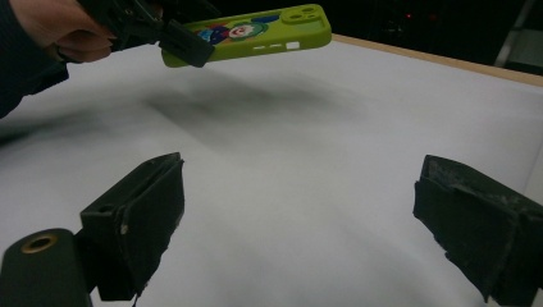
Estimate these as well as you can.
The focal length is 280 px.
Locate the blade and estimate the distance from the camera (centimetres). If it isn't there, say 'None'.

None

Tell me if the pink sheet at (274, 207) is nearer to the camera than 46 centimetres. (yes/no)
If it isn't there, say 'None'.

None

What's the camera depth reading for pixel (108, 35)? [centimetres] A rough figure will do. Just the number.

23

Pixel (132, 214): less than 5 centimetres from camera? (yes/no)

no

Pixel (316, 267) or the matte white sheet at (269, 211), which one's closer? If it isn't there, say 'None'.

pixel (316, 267)

